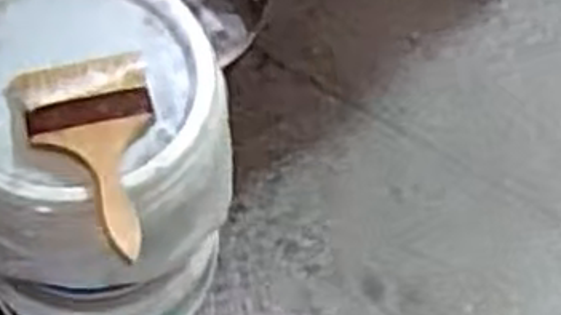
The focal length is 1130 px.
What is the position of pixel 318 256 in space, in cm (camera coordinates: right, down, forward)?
(4.8, 12.4, 141.6)

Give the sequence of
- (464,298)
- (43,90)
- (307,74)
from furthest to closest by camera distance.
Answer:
(307,74)
(464,298)
(43,90)

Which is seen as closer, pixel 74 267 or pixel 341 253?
pixel 74 267

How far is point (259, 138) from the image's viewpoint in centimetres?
147.9

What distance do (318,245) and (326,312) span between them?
8.9 centimetres

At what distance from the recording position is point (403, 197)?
145.8 cm

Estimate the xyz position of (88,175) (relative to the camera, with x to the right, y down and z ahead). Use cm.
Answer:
(-15.5, 1.4, 90.9)

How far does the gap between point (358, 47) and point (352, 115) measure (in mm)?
104

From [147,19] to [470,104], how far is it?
63.7cm

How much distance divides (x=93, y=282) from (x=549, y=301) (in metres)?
0.607

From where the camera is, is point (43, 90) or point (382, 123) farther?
point (382, 123)

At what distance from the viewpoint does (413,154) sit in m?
1.484

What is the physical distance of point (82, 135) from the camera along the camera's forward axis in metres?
0.920

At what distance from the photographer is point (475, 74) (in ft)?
5.083

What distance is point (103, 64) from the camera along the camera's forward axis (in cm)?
96.0

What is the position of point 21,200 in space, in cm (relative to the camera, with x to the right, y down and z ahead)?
(-20.9, 3.5, 90.2)

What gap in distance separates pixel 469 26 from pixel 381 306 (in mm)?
433

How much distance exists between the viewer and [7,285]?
3.577ft

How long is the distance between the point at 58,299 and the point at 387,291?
456mm

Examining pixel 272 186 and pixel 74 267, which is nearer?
pixel 74 267

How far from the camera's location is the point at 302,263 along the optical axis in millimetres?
1408

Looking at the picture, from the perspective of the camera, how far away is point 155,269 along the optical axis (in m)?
1.033

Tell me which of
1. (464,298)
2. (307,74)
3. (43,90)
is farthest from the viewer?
(307,74)
